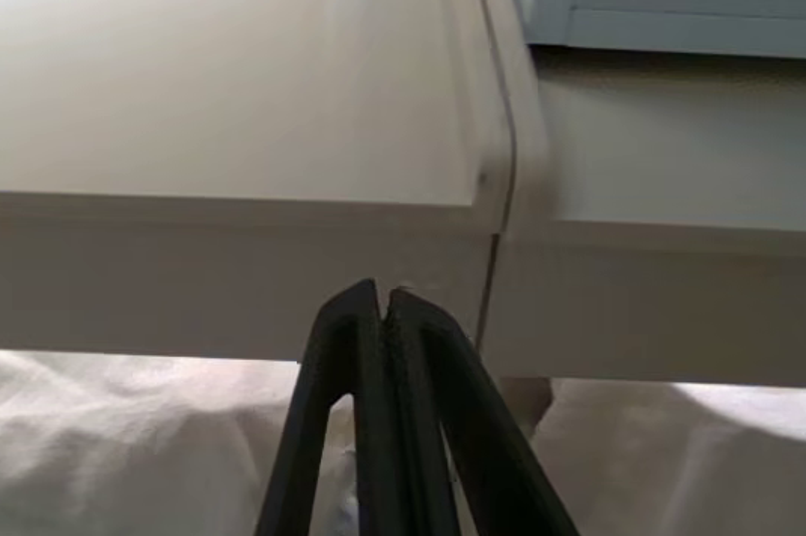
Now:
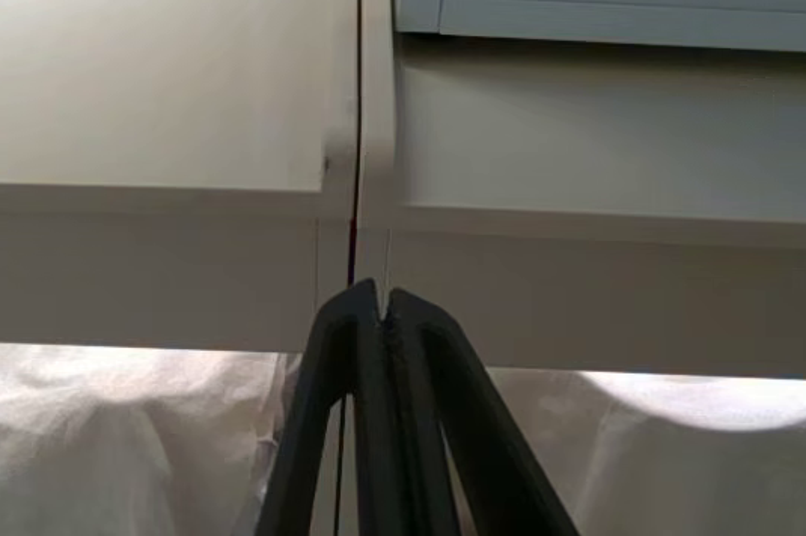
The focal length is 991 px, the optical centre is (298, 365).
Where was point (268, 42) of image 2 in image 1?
[389, 54]
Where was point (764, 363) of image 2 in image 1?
out of view
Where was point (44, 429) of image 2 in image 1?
[134, 439]
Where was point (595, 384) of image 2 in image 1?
[688, 395]
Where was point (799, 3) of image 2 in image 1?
out of view
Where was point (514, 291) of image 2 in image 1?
[654, 305]
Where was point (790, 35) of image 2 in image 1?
out of view
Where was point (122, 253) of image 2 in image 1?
[261, 266]
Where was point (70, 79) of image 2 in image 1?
[197, 90]
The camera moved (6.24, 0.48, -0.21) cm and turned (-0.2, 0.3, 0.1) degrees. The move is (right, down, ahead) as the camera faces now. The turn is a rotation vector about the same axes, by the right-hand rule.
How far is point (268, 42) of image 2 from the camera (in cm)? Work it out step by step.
Match in image 1: (389, 54)
Lens distortion: small
Without the rotation = (389, 54) rotated by (0.2, -0.3, -0.1) degrees = (383, 50)
Shift in x = 383 - 268 = 115 px
Pixels from centre = 383 - 298 = 85 px
Depth = (focal length * move right - pixels from centre * move ahead) / shift = (991 * 6.24 - 85 * (-0.21)) / 115 = (6183.84 - (-17.85)) / 115 = 6201.69 / 115 = 53.9 cm
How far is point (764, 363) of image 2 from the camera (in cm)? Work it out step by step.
Match in image 1: out of view, so can't triangulate
Depth by eye: about 48.9 cm
